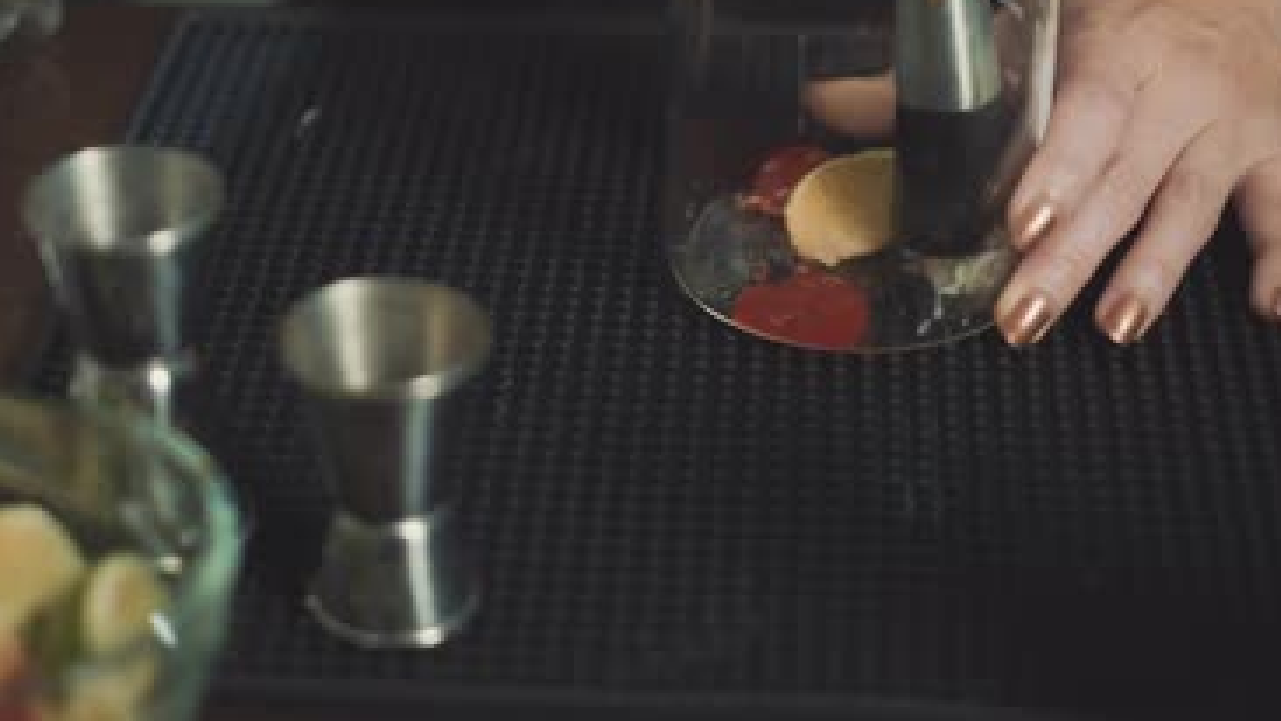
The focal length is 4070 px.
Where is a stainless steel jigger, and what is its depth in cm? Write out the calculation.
Position in the image: (386, 453)
Edge pixels: (379, 278), (397, 645)
Size in the image = sqrt((397 - 379)^2 + (645 - 278)^2) = 367 px
Actual size: about 7.6 cm
Distance = focal length * actual size / size in the image = 4070 * 7.6 / 367 = 84.3 cm
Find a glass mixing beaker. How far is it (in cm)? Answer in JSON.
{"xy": [831, 33], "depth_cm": 96.4}
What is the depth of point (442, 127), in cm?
106.3
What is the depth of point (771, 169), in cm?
98.5
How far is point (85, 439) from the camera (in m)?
0.826
